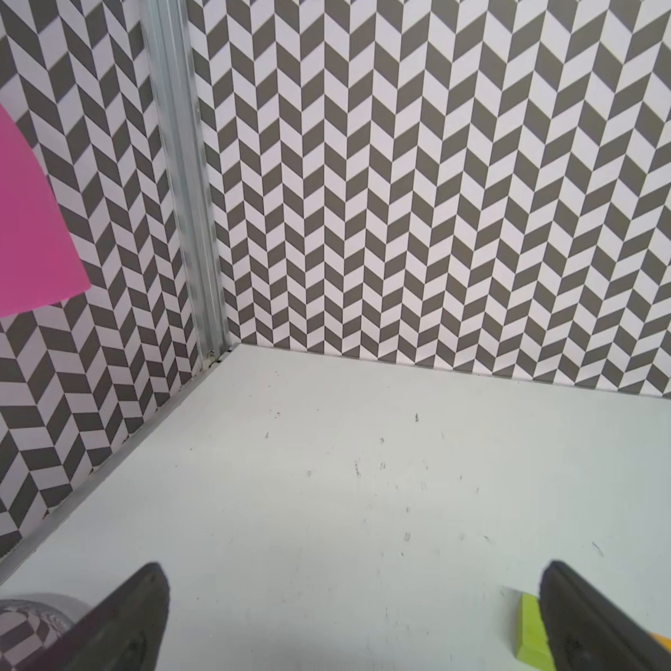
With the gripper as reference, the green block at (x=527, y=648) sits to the right.
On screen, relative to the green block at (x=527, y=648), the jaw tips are higher.
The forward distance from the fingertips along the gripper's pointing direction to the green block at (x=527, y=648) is 2.1 in.
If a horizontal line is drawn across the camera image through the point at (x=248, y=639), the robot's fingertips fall above it.
